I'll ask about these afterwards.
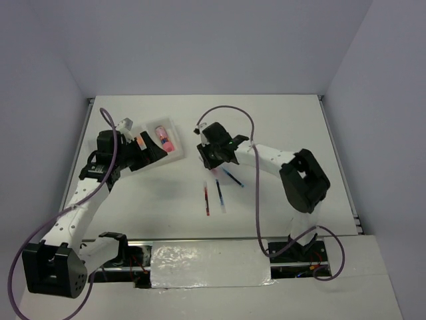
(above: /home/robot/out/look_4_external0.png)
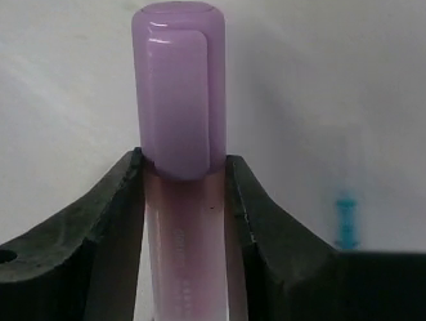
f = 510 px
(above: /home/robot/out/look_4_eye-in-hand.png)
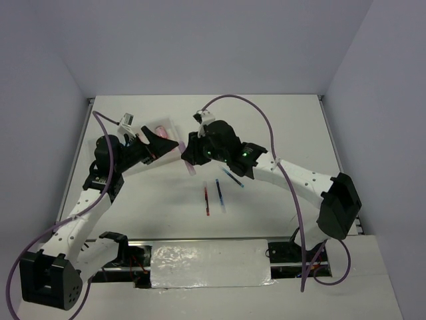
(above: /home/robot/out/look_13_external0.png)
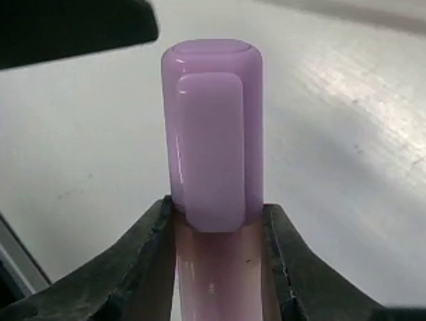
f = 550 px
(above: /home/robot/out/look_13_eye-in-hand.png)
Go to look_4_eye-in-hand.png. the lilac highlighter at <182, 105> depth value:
0.124 m
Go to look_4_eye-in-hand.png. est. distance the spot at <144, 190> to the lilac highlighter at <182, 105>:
0.027 m
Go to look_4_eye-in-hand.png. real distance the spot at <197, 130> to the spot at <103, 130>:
0.083 m
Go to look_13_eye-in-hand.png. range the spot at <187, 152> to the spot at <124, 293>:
0.046 m
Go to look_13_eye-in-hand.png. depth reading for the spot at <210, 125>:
0.123 m
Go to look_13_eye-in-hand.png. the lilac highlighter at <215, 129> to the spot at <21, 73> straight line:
0.424 m
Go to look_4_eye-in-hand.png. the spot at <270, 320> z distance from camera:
0.051 m
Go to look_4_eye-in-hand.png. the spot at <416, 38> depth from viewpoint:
0.177 m
